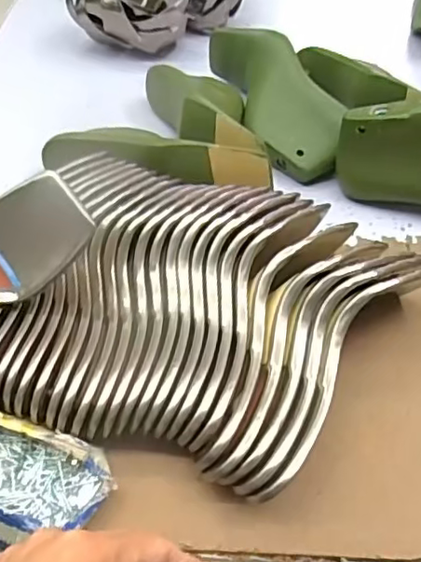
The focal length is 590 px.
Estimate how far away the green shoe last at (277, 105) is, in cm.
63.9
